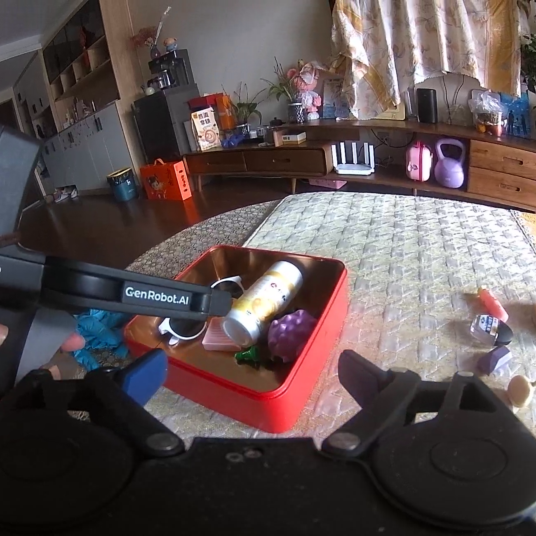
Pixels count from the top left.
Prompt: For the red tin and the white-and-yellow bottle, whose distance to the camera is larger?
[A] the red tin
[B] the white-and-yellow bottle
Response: [B] the white-and-yellow bottle

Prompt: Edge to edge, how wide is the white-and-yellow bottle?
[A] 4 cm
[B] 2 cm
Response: [A] 4 cm

